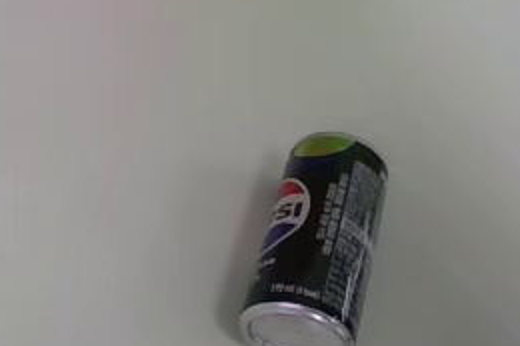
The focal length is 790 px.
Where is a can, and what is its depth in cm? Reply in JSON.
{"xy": [317, 245], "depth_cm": 34.5}
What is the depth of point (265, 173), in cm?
41.5
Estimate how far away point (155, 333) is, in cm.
34.8
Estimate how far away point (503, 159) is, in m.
0.511
